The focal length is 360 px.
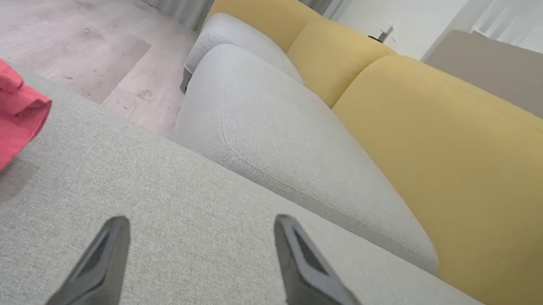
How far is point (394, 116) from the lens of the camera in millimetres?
1336

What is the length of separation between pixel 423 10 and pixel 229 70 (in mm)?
1497

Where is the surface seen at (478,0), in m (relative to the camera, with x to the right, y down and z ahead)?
(0.910, -0.674, 1.886)

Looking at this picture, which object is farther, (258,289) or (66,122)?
(66,122)

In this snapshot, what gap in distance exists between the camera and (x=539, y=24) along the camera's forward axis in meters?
1.86

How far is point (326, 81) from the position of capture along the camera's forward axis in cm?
193.0

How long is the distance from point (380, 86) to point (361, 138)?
0.786 ft

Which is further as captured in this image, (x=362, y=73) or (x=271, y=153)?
(x=362, y=73)

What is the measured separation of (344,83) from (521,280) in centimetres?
120.1

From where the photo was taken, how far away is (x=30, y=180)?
0.23 metres

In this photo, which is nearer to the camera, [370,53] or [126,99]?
[126,99]

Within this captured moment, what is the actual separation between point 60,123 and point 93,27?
1890 millimetres

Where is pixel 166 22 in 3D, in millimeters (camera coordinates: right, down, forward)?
(-889, -1098, 3098)

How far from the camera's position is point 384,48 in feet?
5.91

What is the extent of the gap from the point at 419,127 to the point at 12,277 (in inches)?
46.89

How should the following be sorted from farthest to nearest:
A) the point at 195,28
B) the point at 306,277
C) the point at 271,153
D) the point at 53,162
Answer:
the point at 195,28, the point at 271,153, the point at 53,162, the point at 306,277

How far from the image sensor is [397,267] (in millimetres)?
490

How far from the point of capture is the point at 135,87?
1.54 m

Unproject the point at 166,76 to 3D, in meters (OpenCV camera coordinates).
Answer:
(-0.561, -0.407, 1.933)

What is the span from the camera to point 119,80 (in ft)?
4.95

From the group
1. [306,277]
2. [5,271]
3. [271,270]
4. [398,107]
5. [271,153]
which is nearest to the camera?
[306,277]

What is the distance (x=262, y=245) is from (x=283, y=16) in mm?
2770

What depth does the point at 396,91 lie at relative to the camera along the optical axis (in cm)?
142.2
